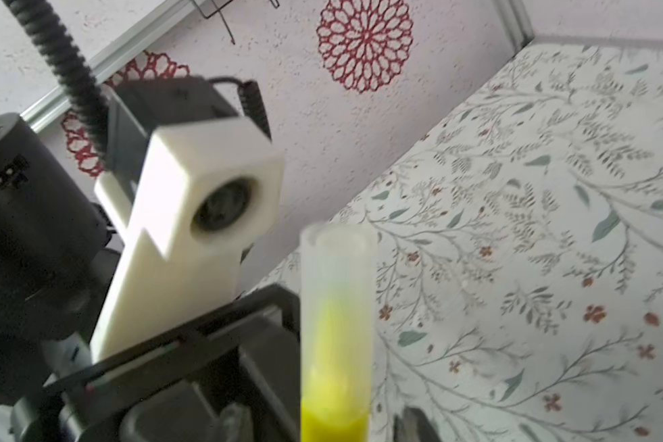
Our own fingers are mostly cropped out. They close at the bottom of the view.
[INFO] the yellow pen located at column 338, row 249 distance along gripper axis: 0.014 m
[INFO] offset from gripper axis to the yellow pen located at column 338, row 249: 0.003 m right, 0.035 m up
